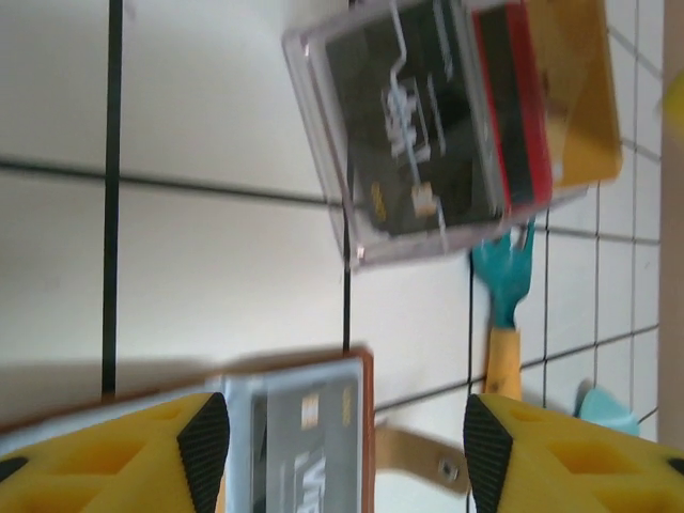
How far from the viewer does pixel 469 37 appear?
16.0 cm

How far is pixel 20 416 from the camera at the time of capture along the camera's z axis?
0.12 meters

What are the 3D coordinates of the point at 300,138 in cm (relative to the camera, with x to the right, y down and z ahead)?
(-1.7, -5.2, 18.1)

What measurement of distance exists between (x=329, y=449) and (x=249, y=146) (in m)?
0.13

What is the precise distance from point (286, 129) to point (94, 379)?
0.382 feet

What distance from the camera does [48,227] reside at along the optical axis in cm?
12.5

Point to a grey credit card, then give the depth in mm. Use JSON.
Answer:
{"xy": [308, 425], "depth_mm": 170}

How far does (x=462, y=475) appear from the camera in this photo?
0.597 feet

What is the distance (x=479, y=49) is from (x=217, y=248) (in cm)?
13.1

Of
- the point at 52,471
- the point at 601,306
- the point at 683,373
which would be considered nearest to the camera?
the point at 52,471

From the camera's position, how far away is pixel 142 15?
5.55 inches

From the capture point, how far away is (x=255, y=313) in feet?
0.55

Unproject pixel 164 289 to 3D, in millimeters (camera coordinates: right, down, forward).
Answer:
(-61, 10, 146)

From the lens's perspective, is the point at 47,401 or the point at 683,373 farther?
the point at 683,373

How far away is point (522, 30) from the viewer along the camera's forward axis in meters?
0.18

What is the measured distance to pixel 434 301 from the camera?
239 mm

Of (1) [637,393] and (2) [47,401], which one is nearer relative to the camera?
(2) [47,401]

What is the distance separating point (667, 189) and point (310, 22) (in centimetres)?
53.4
